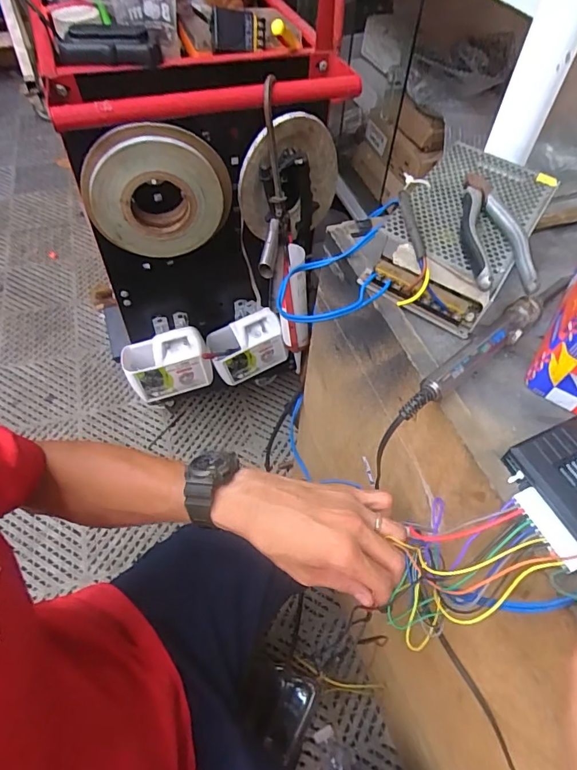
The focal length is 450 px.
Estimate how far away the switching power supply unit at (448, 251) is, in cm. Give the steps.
Endpoints: (496, 156), (410, 311)
Actual size ≈ 16.6 cm
Size in pixels = √((496 - 410)² + (311 - 156)²) = 177 px
Distance from the camera = focal length × actual size / size in pixels = 450 × 16.6 / 177 = 42.2 cm
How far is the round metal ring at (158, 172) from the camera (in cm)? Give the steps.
Endpoints: (79, 190), (232, 190)
Actual size ≈ 20.0 cm
Size in pixels = 232 - 79 = 153 px
Distance from the camera = focal length × actual size / size in pixels = 450 × 20.0 / 153 = 58.8 cm
